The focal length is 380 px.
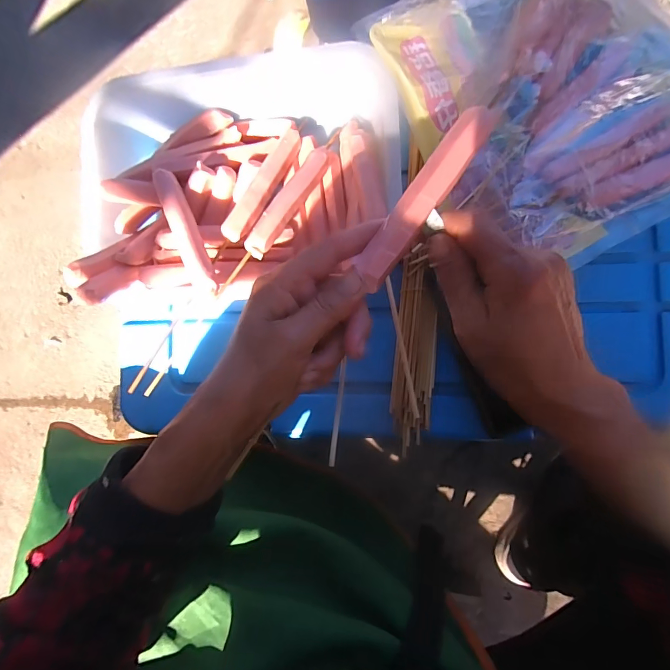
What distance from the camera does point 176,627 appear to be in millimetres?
306

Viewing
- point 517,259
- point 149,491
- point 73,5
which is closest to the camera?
point 517,259

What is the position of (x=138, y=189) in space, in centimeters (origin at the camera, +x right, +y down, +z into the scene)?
(-18.2, -13.4, 35.4)

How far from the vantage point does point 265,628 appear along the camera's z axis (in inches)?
12.09

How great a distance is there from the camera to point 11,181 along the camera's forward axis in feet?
2.864

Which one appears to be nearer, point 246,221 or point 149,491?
point 149,491

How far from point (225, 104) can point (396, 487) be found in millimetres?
647

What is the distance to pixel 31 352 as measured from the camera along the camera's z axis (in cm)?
82.1

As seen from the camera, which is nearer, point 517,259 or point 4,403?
point 517,259

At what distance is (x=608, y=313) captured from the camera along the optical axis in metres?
0.358

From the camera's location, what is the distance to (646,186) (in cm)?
30.4

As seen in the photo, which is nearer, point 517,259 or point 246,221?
point 517,259

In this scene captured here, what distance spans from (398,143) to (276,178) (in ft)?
0.368

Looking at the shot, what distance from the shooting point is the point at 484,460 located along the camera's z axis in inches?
26.55

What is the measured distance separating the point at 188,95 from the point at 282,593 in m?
0.442

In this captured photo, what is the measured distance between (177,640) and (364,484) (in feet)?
1.438

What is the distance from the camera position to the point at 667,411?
13.10 inches

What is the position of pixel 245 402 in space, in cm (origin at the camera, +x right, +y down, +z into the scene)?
(-5.1, 3.9, 21.9)

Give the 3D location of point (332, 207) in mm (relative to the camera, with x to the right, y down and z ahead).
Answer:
(-2, -120, 361)

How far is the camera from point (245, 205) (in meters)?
0.332

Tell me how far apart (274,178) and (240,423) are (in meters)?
0.228

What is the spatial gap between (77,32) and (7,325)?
82.2 cm

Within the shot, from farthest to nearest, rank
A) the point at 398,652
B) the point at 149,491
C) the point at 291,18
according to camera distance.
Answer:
the point at 291,18
the point at 398,652
the point at 149,491
